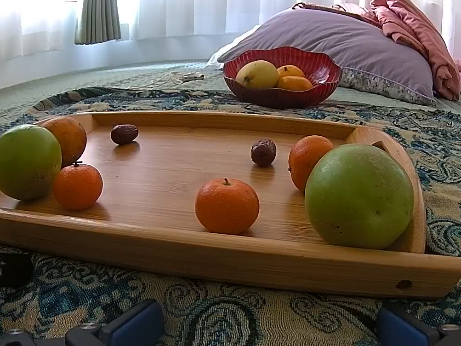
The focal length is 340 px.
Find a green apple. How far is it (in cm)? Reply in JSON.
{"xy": [358, 195], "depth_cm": 15.1}
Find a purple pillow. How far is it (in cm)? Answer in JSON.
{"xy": [343, 45], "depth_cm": 85.7}
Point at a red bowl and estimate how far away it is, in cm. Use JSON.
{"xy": [282, 98], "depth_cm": 52.4}
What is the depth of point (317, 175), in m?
0.163
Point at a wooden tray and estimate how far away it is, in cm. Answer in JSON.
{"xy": [183, 248], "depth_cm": 15.5}
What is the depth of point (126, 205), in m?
0.215
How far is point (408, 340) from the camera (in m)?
0.100
